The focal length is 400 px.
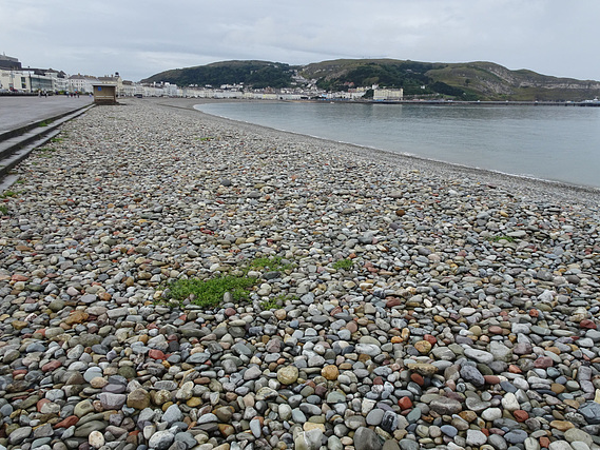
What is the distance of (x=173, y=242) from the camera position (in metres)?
6.05

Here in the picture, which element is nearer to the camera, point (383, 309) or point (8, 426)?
point (8, 426)

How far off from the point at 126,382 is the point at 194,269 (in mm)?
2128

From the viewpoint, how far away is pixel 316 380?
10.8 feet

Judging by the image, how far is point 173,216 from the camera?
23.8 ft

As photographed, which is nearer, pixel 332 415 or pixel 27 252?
pixel 332 415

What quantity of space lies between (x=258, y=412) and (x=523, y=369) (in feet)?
7.54

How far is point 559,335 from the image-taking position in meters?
3.88

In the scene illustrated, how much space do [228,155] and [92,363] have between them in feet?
35.6

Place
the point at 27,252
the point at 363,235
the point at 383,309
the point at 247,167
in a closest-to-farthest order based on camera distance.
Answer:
the point at 383,309 → the point at 27,252 → the point at 363,235 → the point at 247,167

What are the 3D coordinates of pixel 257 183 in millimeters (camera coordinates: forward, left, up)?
(9570, 1003, 981)

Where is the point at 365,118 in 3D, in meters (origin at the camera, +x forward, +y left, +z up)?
(66.36, -10.93, 17.78)

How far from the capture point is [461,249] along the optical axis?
6.07 m

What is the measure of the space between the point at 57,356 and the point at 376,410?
2.66m

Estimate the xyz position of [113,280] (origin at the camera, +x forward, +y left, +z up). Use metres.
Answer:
(4.79, 2.20, -0.66)

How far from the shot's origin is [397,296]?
15.1ft

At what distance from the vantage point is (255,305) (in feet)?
14.5

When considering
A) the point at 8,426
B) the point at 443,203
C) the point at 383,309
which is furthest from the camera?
the point at 443,203

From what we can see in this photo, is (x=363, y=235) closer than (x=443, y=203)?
Yes

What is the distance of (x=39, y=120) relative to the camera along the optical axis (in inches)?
724

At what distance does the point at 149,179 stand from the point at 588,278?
903cm

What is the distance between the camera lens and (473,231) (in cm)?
690

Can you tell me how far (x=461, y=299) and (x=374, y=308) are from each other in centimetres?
107
